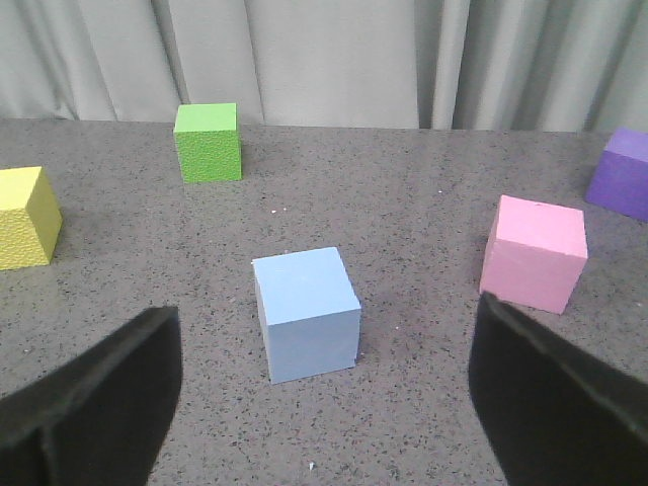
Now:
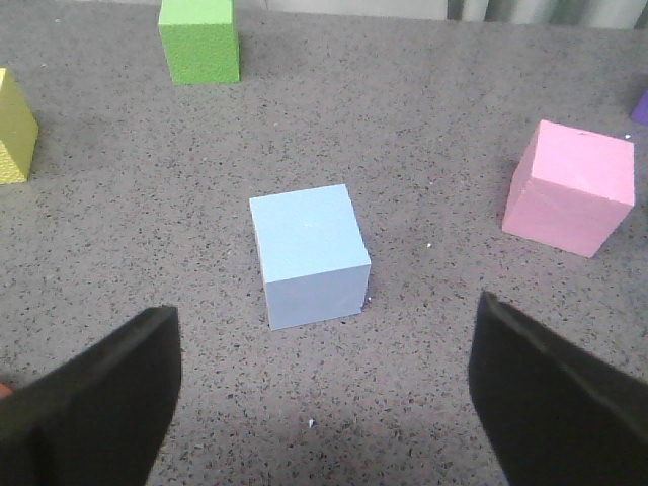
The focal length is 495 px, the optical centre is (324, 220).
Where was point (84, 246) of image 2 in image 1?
[99, 316]
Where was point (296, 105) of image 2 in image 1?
[291, 196]
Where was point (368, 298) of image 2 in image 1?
[361, 353]
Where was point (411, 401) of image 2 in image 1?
[406, 443]
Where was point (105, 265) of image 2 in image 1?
hidden
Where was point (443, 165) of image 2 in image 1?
[423, 241]
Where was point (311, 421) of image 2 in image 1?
[311, 464]
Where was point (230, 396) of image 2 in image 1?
[234, 444]
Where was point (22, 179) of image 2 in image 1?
[45, 262]
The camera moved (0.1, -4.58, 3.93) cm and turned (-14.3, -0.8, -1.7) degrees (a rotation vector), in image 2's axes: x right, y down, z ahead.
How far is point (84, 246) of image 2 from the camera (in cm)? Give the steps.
Same point in image 1: (99, 316)
Lens distortion: small
With the camera's turn undone = (99, 316) rotated by (14.3, 0.8, 1.7) degrees = (110, 185)
Parallax in y = 185 - 246 = -61 px
Pixels from centre = 185 - 220 = -35 px
Depth = (focal length * move down - pixels from centre * move ahead) / parallax = (495 * (-4.58) - (-35) * 3.93) / (-61) = (-2267.1 - (-137.55)) / (-61) = -2129.55 / (-61) = 34.9 cm
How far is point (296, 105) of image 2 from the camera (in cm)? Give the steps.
Same point in image 1: (291, 196)
Lens distortion: small
With the camera's turn undone = (291, 196) rotated by (14.3, 0.8, 1.7) degrees = (299, 67)
Parallax in y = 67 - 105 = -38 px
Pixels from centre = 67 - 220 = -153 px
Depth = (focal length * move down - pixels from centre * move ahead) / parallax = (495 * (-4.58) - (-153) * 3.93) / (-38) = (-2267.1 - (-601.29)) / (-38) = -1665.81 / (-38) = 43.8 cm
